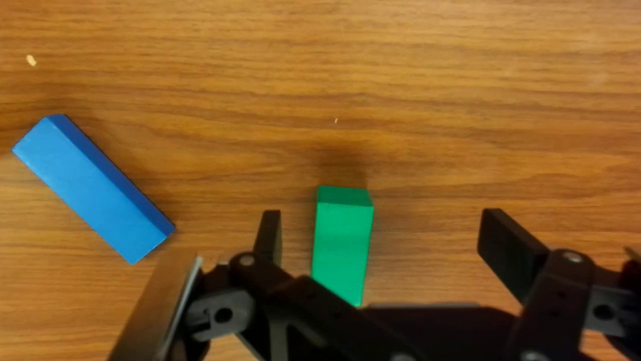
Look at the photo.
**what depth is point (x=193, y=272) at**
about 10.5 cm

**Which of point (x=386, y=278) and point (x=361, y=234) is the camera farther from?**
point (x=386, y=278)

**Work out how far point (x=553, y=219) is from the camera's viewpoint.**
about 22.6 cm

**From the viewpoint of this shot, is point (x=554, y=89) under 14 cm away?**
nope

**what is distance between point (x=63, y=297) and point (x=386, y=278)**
about 21.4 cm

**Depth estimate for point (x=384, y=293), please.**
about 24.5 cm

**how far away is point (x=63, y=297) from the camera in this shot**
about 24.4 cm

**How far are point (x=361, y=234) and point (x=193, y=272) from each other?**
about 10.6 cm

